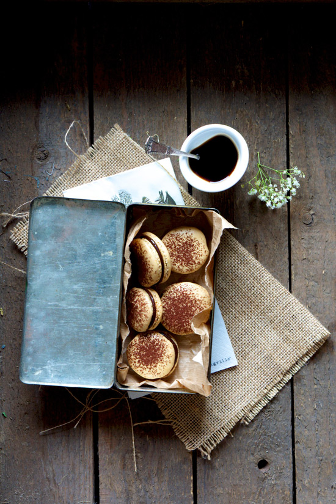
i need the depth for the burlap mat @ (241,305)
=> 0.601 metres.
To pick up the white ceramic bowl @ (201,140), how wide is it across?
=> 0.067 metres.
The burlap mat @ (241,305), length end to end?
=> 0.315 metres.
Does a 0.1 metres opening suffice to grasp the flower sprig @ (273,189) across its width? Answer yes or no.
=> Yes.
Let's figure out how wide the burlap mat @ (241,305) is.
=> 0.170 metres.
